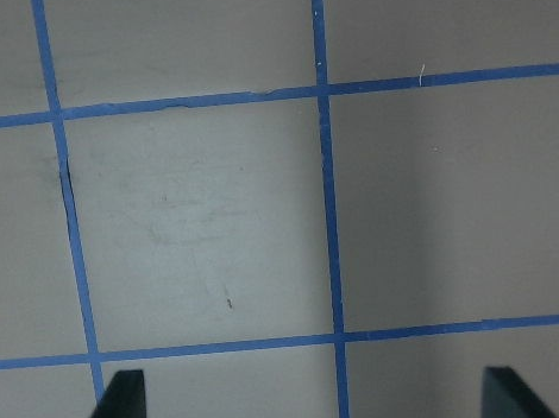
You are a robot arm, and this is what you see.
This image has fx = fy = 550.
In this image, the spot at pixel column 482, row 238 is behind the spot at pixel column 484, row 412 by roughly 37.3 cm.
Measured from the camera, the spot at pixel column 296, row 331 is 54.1 cm away.
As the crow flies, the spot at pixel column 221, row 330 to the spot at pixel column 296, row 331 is 7.3 cm.
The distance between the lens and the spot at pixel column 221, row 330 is 53.9 cm.
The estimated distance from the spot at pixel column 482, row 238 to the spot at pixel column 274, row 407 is 26.3 cm.
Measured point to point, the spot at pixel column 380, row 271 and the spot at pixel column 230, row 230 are 14.7 cm apart.
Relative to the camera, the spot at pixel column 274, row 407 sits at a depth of 55.9 cm.
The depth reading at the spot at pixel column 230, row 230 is 51.6 cm.
